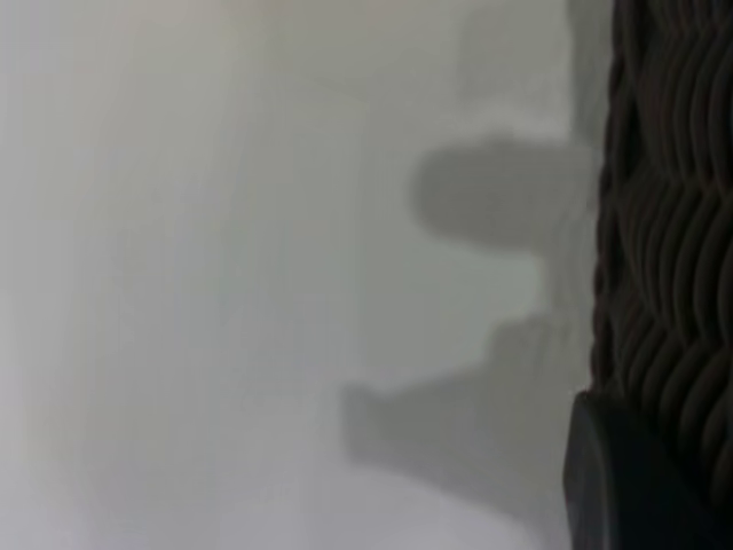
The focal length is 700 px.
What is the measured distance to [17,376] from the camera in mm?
243

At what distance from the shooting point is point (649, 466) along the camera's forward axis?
3.93 inches

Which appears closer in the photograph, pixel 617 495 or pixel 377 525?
pixel 617 495

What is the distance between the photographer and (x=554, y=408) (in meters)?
0.207

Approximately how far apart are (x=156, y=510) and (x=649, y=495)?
0.618 ft

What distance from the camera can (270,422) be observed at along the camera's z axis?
226mm

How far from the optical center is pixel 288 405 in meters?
0.224

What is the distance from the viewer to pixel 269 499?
0.751 feet

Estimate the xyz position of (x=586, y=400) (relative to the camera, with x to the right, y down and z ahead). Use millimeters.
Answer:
(37, 20, 123)

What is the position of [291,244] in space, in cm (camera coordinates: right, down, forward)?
(-2.6, -1.2, 21.7)

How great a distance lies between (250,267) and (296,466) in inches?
2.58

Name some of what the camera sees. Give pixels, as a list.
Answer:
- white tabletop (172, 287)

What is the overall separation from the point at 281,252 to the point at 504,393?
81mm

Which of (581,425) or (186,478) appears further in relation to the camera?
(186,478)

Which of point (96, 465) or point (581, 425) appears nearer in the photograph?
point (581, 425)

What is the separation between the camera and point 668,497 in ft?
0.302

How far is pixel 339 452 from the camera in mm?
222

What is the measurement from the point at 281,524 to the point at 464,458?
64 millimetres
